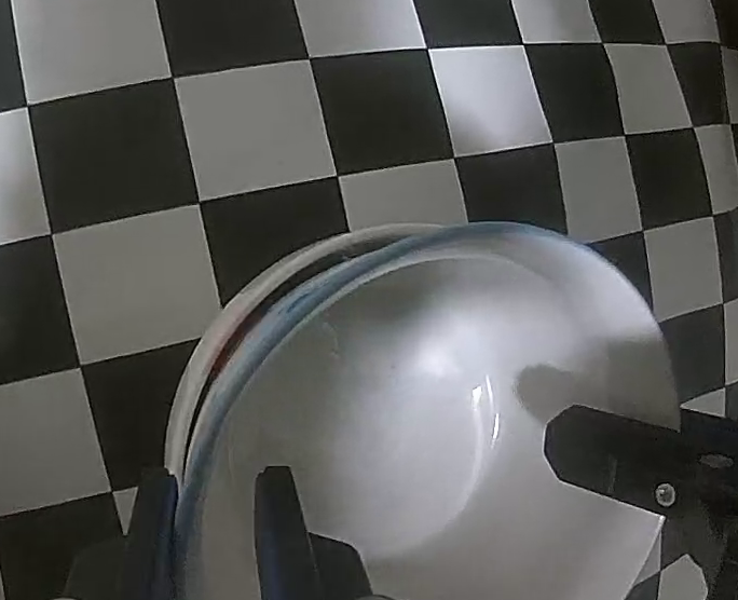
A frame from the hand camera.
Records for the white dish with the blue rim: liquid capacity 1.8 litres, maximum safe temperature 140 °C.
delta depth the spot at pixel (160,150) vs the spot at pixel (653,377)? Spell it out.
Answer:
thirty millimetres
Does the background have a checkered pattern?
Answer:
Yes, it does.
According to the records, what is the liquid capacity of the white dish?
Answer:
The white dish has a liquid capacity of 1.8 litres.
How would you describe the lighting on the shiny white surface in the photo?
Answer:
The lighting is uneven, with bright glossy reflections and some soft shadows on the white surface.
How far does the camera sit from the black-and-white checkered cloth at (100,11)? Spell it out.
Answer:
one hundred seventy-four millimetres
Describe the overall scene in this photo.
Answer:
Glossy white dishware with a blue rim sits in front of a black-and-white checkered surface, with another pale rim visible just behind it. Dark gripper parts reach in from the bottom and the right side of the view.
